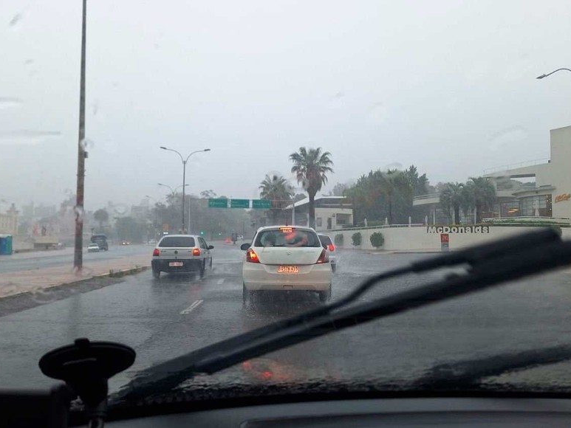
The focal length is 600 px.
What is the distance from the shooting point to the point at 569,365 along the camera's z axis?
4098mm

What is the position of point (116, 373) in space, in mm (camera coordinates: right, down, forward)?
(-832, 783, 2936)

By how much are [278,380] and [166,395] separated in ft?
2.50

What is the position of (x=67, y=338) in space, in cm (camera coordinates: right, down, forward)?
(-253, 144, 692)

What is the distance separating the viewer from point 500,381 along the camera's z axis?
12.8ft

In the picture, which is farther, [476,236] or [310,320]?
[476,236]

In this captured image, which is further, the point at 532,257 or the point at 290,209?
the point at 290,209

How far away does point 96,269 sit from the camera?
20.7 meters

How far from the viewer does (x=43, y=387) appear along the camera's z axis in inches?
98.2

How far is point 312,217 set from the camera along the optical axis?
2274 centimetres

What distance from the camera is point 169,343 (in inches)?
240

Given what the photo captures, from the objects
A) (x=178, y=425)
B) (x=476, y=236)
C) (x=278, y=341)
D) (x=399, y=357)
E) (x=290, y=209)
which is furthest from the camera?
(x=290, y=209)

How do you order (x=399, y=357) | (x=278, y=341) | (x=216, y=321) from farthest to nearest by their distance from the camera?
(x=216, y=321) → (x=399, y=357) → (x=278, y=341)

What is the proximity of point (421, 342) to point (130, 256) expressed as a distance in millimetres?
30734

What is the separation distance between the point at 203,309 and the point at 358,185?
628 cm

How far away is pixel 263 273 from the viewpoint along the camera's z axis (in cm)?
990

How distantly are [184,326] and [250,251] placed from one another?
3088 mm

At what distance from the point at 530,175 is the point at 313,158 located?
11.5 meters

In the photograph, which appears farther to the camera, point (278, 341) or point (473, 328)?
point (473, 328)

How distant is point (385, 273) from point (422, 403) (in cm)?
114

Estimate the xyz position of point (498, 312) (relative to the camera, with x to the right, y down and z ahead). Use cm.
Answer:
(241, 111, 676)

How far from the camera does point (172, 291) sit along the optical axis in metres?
13.0

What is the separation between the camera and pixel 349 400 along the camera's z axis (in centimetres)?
372
